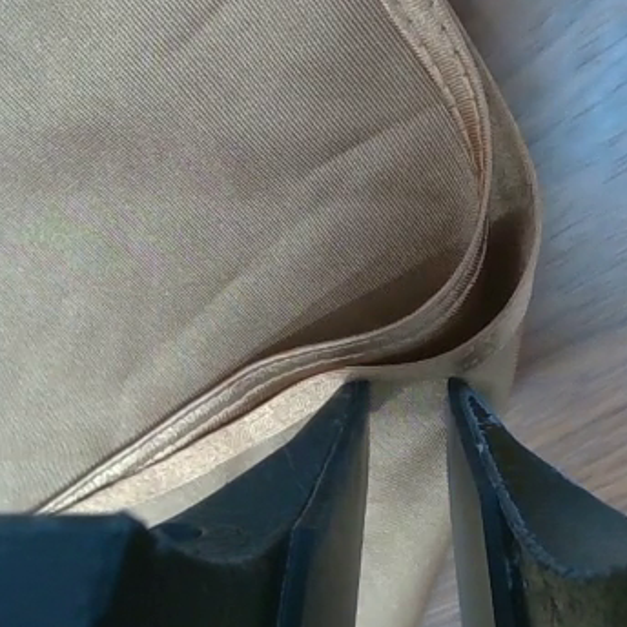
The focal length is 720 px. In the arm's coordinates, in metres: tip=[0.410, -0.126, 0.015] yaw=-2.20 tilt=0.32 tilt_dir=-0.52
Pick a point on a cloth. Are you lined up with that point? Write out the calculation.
Cloth: at (172, 164)
Where the gripper would land: (406, 389)
Error right in the image ~ -0.041 m
Error up in the image ~ 0.049 m
Image right, in the arm's axes = (cos(yaw), sin(yaw)) = (cos(-2.20), sin(-2.20)) = (-0.589, -0.808)
Image up, in the arm's axes = (-sin(yaw), cos(yaw)) = (0.808, -0.589)
Move = error right * image right + error up * image up = -0.041 * (-0.589, -0.808) + 0.049 * (0.808, -0.589) = (0.064, 0.004) m
New position = tip + move = (0.410, -0.126) + (0.064, 0.004) = (0.474, -0.122) m
Distance to move = sqrt(0.064**2 + 0.004**2) = 0.064 m
Lined up (within 0.02 m)? 0.064 >= 0.02, so no
